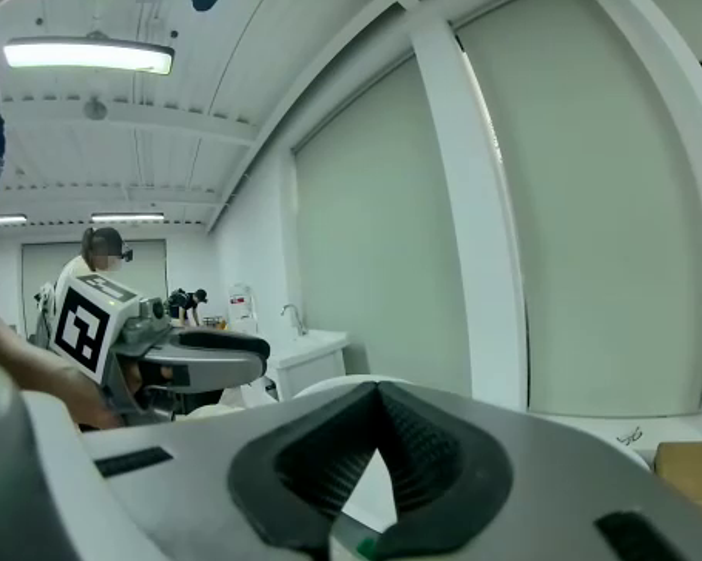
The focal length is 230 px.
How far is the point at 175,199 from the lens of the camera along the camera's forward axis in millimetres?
2724

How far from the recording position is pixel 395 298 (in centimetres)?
118.8

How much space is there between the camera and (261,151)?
2099mm

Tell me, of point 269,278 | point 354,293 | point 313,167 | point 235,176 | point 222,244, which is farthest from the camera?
point 222,244

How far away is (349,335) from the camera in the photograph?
1.502 metres

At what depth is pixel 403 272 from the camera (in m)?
1.132

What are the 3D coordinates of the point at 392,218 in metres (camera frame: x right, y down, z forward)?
(0.210, -0.321, 1.147)

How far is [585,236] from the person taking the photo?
0.539 m

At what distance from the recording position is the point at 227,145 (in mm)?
2057

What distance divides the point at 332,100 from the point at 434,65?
2.691 ft

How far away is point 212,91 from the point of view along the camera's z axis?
1.351 meters

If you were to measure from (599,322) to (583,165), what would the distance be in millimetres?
561

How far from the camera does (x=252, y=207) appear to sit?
232.5cm

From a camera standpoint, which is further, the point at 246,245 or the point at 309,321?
the point at 246,245

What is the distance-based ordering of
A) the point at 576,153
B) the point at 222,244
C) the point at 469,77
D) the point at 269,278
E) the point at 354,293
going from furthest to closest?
the point at 222,244
the point at 269,278
the point at 354,293
the point at 469,77
the point at 576,153

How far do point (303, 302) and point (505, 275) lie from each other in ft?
5.015

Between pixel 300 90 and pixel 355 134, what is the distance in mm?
562

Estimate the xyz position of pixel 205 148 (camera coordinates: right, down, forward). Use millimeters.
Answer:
(-1541, -1311, 2041)

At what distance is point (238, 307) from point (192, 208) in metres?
2.156

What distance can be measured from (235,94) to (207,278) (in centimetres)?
331.8

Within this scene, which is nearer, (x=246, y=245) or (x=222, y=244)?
(x=246, y=245)

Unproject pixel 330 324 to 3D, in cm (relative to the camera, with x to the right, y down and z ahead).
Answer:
(-14.4, 31.1, 164.7)

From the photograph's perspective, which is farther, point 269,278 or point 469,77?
point 269,278
